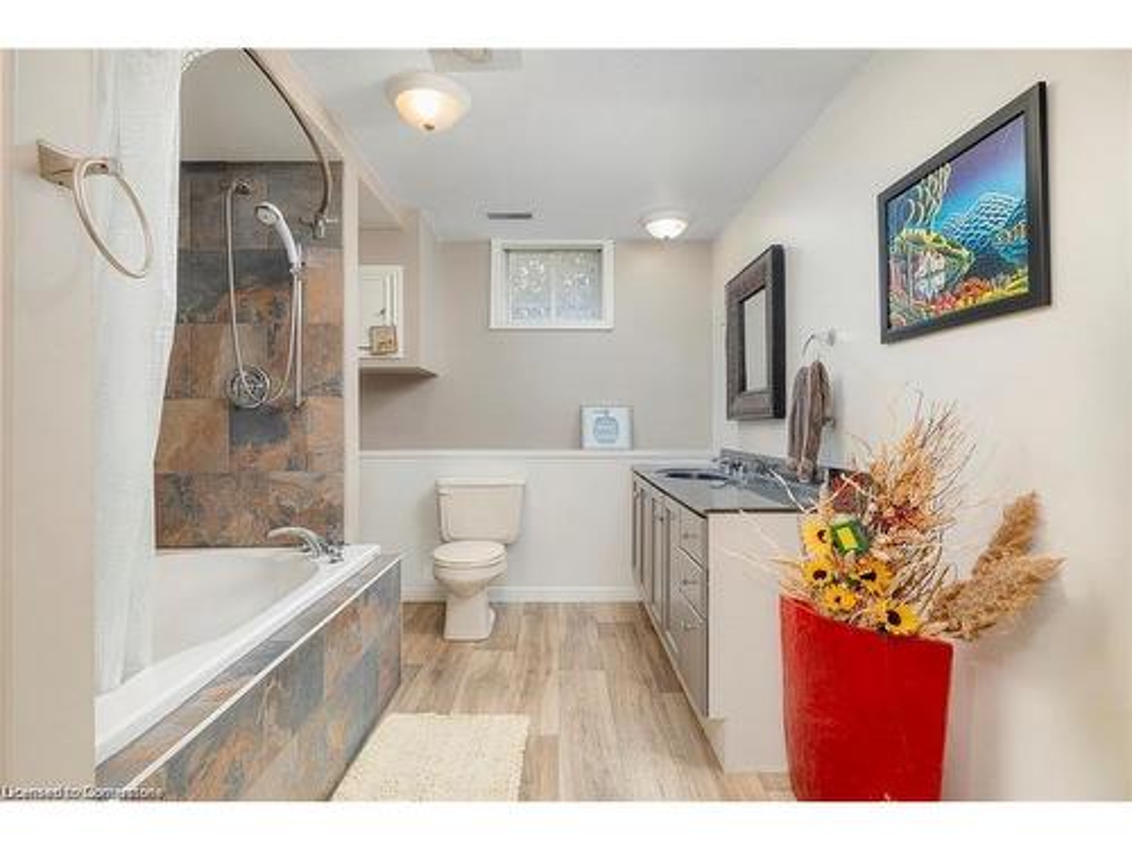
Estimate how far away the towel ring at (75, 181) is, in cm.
61.5
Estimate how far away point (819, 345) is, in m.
2.019
